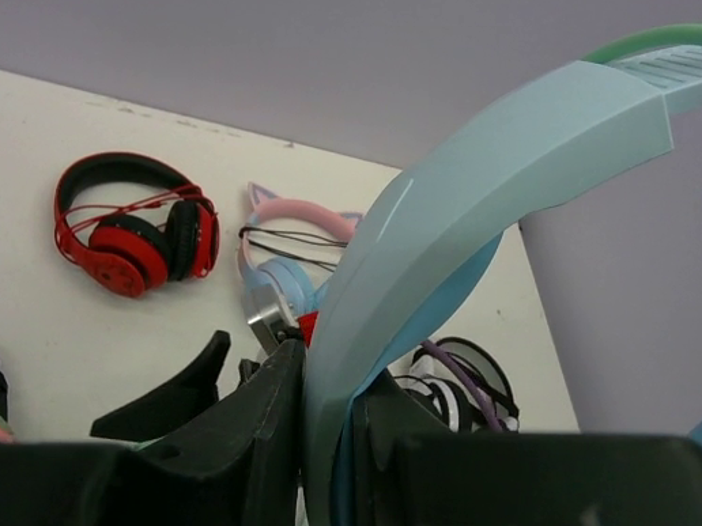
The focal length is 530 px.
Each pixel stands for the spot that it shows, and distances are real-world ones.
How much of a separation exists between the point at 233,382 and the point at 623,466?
580mm

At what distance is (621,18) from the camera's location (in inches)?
27.61

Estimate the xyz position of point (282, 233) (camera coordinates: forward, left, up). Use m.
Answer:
(0.710, 0.091, 0.039)

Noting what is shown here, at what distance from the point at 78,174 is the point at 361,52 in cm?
37.4

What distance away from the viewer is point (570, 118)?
0.272 ft

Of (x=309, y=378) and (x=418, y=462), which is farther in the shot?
(x=309, y=378)

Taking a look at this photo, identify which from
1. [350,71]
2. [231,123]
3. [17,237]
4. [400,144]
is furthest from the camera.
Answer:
[400,144]

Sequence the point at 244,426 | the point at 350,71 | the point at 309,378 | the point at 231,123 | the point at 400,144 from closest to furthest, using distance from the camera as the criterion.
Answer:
the point at 244,426 → the point at 309,378 → the point at 350,71 → the point at 231,123 → the point at 400,144

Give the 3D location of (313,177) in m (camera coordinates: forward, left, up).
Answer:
(0.795, 0.055, 0.126)

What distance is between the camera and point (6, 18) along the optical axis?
0.596 metres

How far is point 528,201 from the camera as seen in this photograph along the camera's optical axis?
0.273 ft

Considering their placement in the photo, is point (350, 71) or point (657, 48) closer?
point (657, 48)

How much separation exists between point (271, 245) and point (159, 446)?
0.624 metres

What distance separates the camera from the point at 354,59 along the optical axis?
27.68 inches

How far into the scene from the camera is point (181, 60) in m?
0.669

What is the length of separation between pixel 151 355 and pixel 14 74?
39.2cm

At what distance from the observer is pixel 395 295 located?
0.300 feet

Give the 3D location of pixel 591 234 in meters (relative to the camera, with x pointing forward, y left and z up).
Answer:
(0.887, -0.399, 0.047)

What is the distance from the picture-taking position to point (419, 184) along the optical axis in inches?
3.76

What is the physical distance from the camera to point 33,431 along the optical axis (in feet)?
1.540

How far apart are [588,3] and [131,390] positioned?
0.703 metres

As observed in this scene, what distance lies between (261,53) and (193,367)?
1.462 feet
